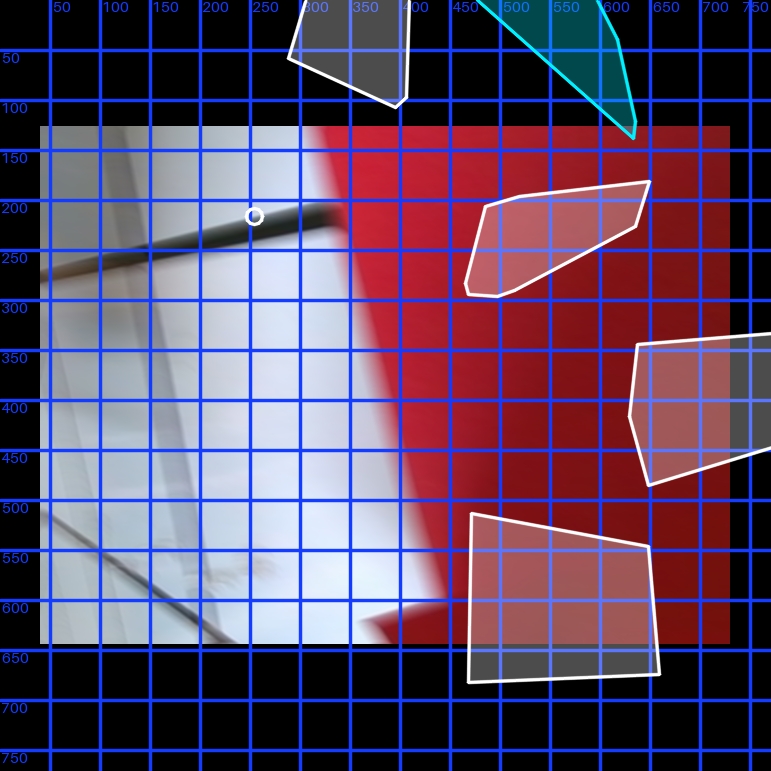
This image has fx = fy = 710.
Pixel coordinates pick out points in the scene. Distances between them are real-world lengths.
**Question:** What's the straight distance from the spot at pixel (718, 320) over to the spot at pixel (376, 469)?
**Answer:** I'd say 6.2 centimeters.

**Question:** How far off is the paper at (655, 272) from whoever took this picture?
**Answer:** Around 7.1 centimeters.

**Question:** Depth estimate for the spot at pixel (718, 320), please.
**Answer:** Close to 6.7 centimeters.

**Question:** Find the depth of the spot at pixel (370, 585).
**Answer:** Estimated at 12.4 centimeters.

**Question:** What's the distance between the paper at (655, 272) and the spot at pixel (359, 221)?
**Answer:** Estimated: 4.7 centimeters.

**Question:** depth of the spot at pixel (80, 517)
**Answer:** Roughly 27.5 centimeters from the viewpoint.

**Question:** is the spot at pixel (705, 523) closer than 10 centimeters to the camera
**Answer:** yes

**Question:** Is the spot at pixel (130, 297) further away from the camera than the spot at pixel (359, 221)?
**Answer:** yes

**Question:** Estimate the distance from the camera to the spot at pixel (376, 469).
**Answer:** Approximately 11.6 centimeters.

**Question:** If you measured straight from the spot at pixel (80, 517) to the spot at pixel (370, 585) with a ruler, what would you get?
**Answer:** Looks like 19.0 centimeters.

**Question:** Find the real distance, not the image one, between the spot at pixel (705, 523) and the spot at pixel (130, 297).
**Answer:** Roughly 15.5 centimeters.

